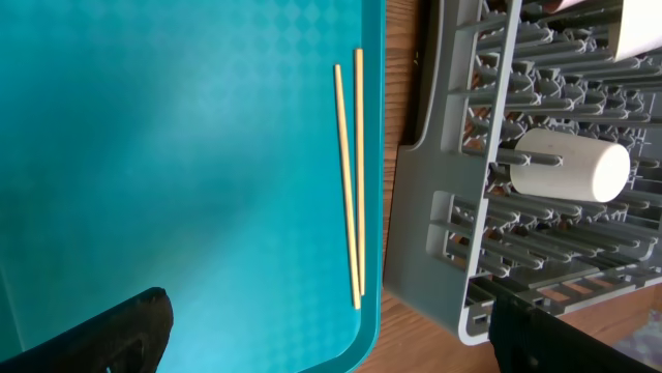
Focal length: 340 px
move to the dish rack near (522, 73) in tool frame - Right: 217 millimeters, up: 22 millimeters, forward: 327 millimeters
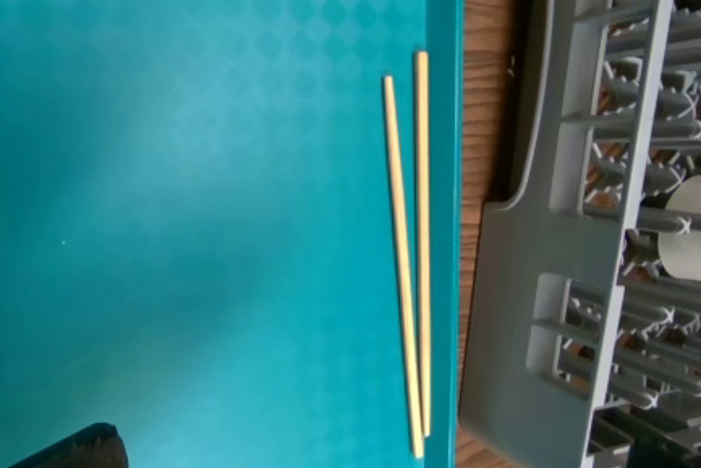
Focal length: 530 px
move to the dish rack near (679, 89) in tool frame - Right: 220 millimeters, up: 21 millimeters, forward: 327 millimeters
